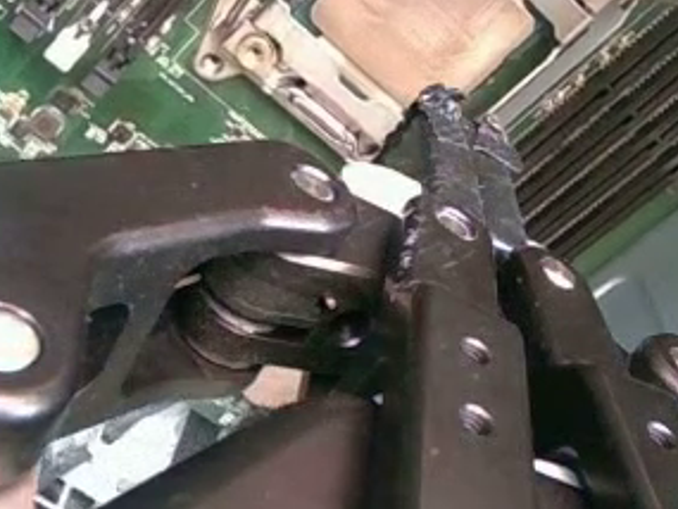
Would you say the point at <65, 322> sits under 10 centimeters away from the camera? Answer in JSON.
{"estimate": true}
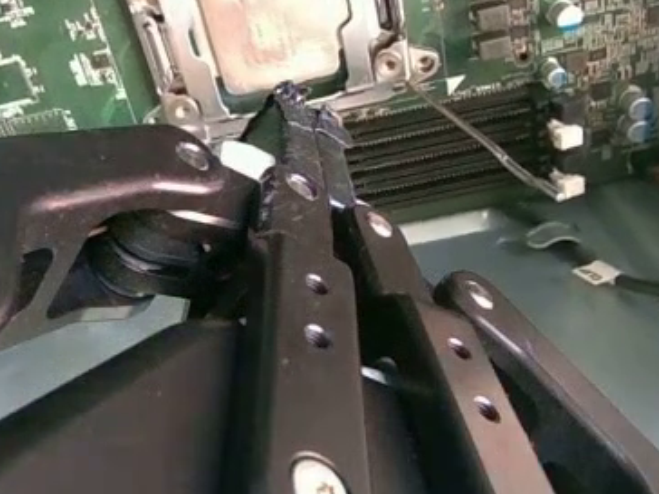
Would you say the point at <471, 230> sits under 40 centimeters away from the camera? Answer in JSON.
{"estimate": true}
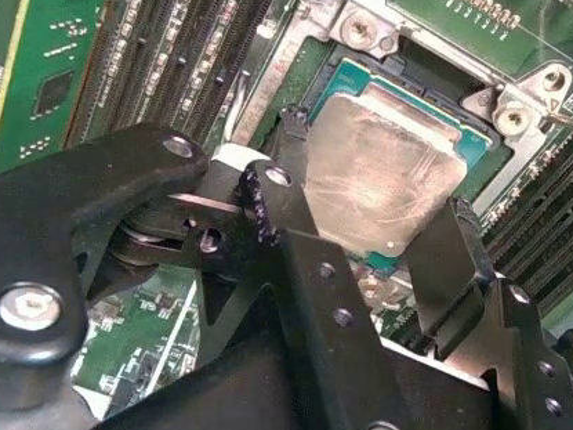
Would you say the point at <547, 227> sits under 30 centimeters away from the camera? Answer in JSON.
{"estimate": true}
